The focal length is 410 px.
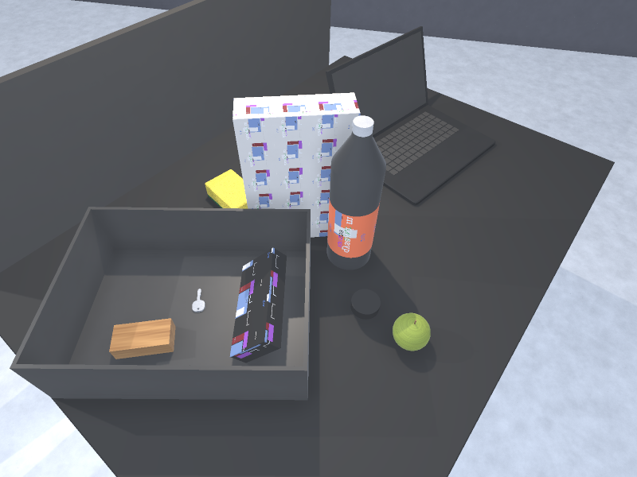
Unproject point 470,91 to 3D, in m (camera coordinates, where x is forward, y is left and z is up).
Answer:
(2.499, -0.914, 0.886)

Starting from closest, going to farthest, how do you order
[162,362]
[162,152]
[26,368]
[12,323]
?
1. [26,368]
2. [162,362]
3. [12,323]
4. [162,152]

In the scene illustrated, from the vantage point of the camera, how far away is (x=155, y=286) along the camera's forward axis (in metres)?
0.779

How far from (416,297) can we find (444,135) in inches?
19.68

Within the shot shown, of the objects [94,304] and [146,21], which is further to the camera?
[146,21]

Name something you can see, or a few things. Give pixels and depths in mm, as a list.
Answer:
- block [142,339]: 679 mm
- key [198,303]: 753 mm
- laptop [408,118]: 1118 mm
- box [292,149]: 683 mm

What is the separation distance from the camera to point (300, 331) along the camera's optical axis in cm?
72.4

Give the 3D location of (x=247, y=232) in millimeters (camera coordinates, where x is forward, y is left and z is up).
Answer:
(792, 136, 11)

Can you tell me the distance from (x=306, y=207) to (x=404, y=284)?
23.9cm

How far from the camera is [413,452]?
60.7cm

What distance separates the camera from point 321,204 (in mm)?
791

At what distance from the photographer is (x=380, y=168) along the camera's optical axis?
63.9 cm

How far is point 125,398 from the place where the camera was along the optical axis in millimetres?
649

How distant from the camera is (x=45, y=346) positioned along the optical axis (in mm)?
622

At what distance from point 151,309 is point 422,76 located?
881mm

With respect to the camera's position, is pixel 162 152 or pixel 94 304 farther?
pixel 162 152

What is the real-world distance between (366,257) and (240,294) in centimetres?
25.0

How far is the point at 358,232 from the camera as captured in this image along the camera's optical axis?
726 mm
